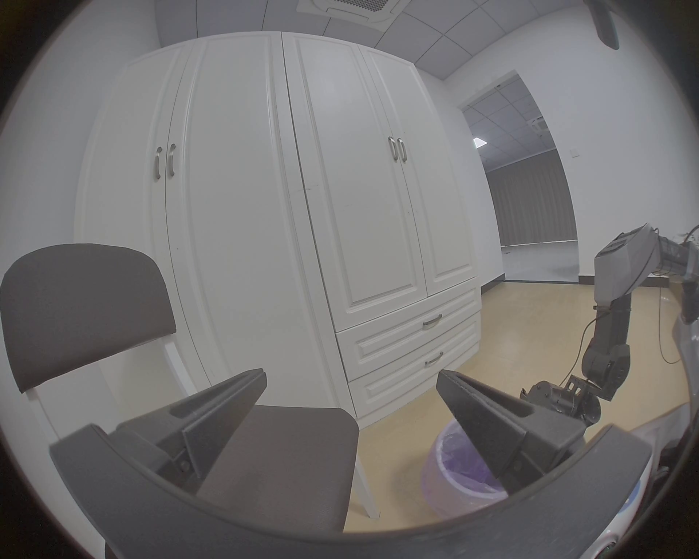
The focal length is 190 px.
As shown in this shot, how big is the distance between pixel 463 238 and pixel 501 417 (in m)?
0.949

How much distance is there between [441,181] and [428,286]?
19.12 inches

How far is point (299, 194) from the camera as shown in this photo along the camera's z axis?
0.509 metres

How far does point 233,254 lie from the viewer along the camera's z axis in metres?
0.446

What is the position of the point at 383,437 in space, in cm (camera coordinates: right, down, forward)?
(12.8, 58.7, 57.1)

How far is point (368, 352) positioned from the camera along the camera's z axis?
0.612m

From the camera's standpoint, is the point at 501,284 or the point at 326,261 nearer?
the point at 326,261

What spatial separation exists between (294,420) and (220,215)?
50.0 cm

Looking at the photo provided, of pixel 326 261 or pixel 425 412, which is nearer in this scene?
pixel 326 261

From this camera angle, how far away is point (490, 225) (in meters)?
1.900

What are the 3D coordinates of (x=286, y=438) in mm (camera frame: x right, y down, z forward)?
(-87, 221, 207)

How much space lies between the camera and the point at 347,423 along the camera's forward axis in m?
0.232

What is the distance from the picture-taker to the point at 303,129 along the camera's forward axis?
50.0 cm

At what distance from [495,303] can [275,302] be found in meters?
1.884

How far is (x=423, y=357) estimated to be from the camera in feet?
2.380

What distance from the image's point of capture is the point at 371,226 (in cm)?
60.7

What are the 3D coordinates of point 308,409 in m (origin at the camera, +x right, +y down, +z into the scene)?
(-0.066, 0.211, 0.267)

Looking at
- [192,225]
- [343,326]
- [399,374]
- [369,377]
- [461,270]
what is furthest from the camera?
[461,270]

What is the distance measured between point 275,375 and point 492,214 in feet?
8.808

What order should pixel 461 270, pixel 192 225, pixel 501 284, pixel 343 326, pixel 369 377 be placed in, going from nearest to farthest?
1. pixel 192 225
2. pixel 343 326
3. pixel 369 377
4. pixel 461 270
5. pixel 501 284

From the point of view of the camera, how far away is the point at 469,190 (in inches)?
67.74

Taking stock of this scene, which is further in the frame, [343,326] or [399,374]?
[399,374]

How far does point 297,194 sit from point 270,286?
275 mm
